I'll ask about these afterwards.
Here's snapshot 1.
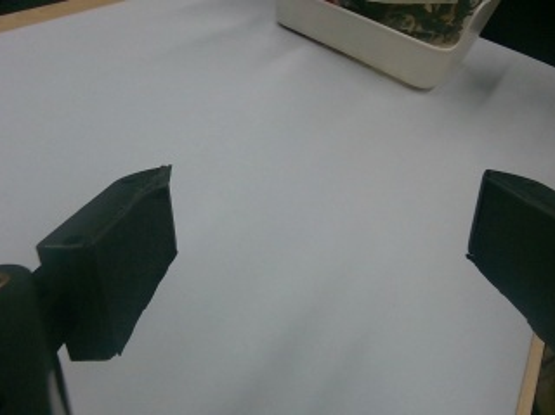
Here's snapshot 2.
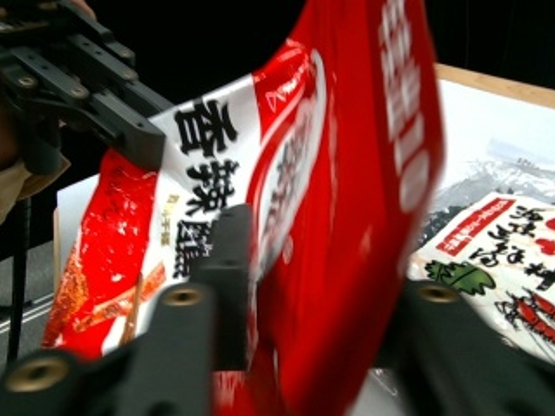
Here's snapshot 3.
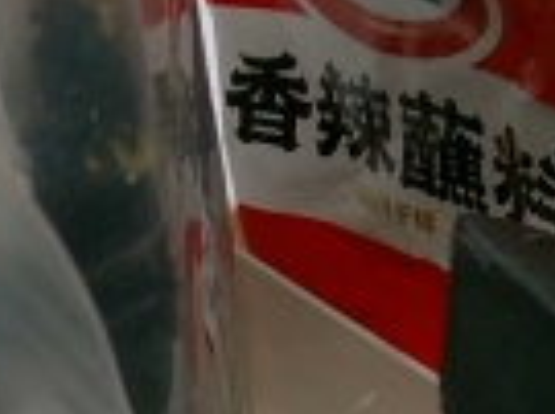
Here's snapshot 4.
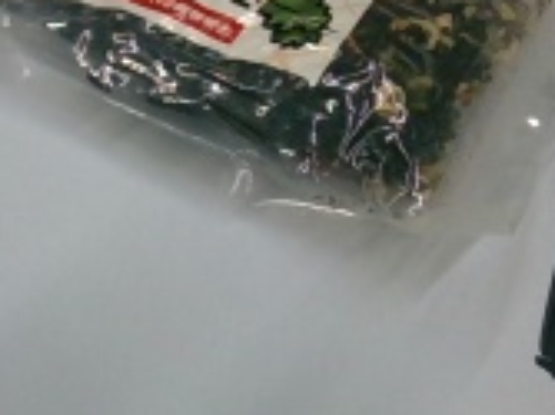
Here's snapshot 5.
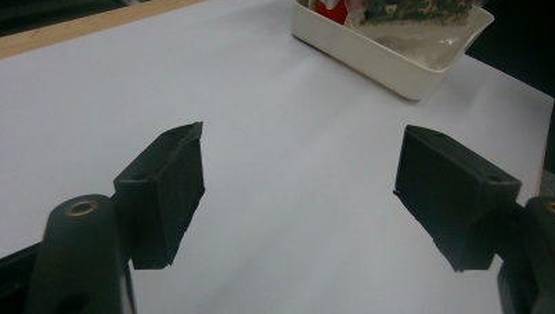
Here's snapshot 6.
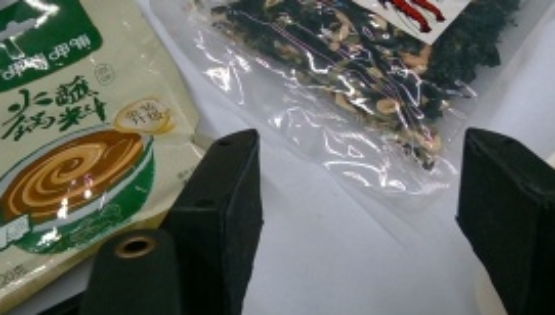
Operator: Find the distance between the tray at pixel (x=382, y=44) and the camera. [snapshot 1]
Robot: 38.4 cm
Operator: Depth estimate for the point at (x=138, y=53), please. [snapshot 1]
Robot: 37.3 cm
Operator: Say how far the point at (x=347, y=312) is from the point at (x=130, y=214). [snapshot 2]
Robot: 13.5 cm
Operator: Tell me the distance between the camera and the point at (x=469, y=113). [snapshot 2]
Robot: 42.5 cm
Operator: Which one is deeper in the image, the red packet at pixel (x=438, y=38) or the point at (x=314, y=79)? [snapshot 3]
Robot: the point at (x=314, y=79)
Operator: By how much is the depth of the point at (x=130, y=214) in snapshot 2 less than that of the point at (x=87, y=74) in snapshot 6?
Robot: 7.0 cm
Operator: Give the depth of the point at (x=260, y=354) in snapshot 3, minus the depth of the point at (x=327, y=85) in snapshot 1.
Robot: -11.6 cm
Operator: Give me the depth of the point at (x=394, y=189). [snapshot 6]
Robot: 19.9 cm
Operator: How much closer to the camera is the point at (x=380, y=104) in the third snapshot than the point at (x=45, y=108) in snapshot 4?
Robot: 3.9 cm
